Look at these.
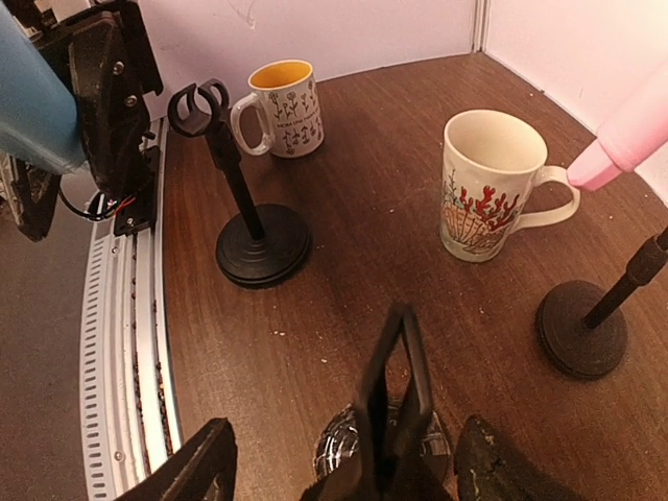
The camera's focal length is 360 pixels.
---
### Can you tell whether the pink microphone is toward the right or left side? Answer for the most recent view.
right

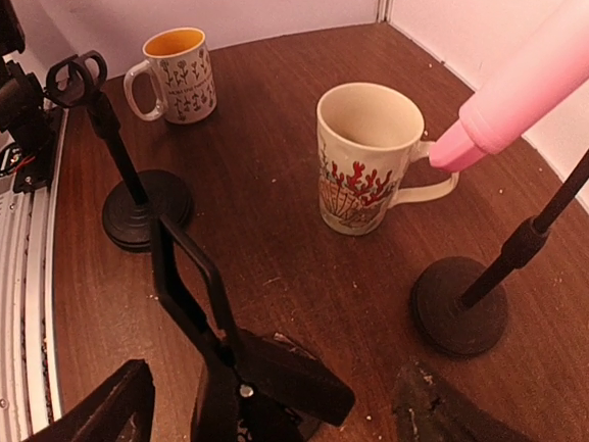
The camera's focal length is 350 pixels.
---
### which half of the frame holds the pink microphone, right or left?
right

